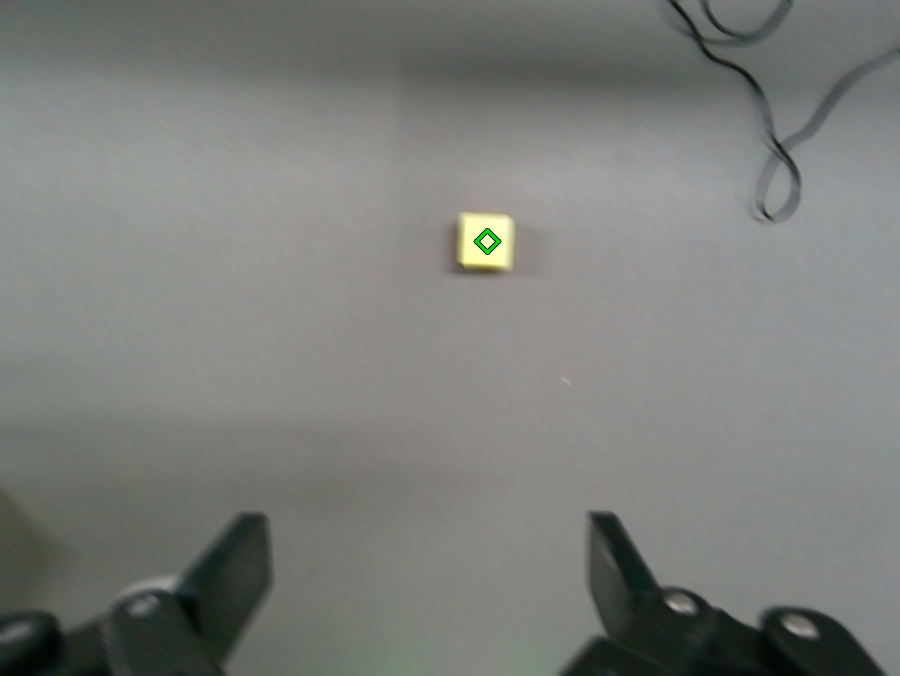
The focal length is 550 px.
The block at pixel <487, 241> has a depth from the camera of 54.7 cm.
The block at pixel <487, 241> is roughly 5.5 cm across.
